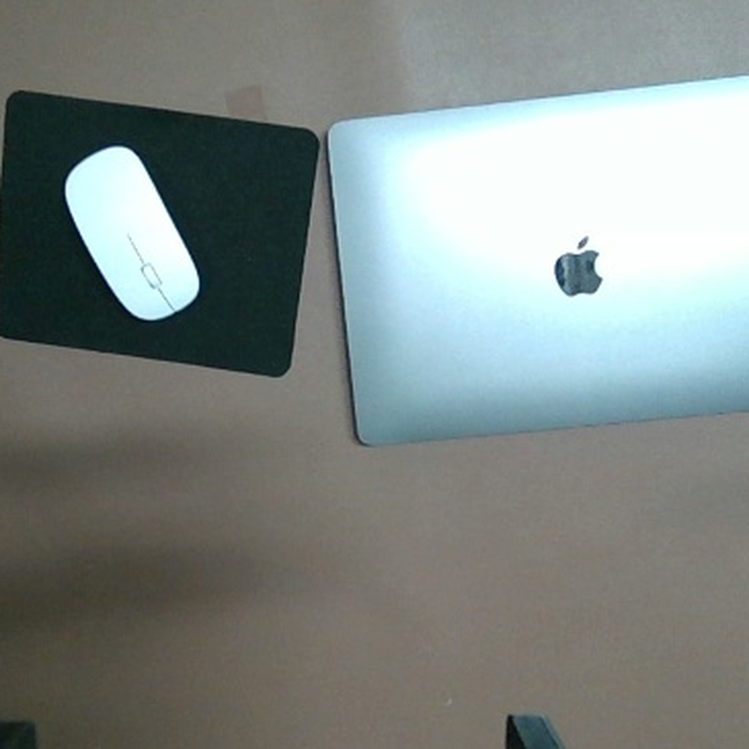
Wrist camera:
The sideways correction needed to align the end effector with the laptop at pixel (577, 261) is 7 inches to the right.
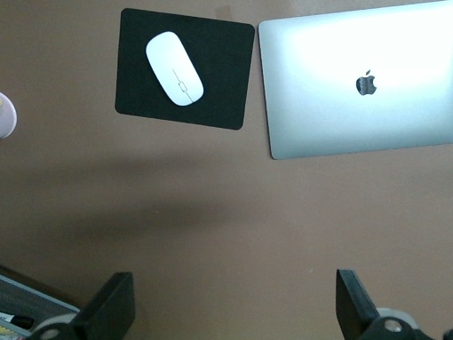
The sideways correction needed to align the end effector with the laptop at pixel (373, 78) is 7 inches to the right.
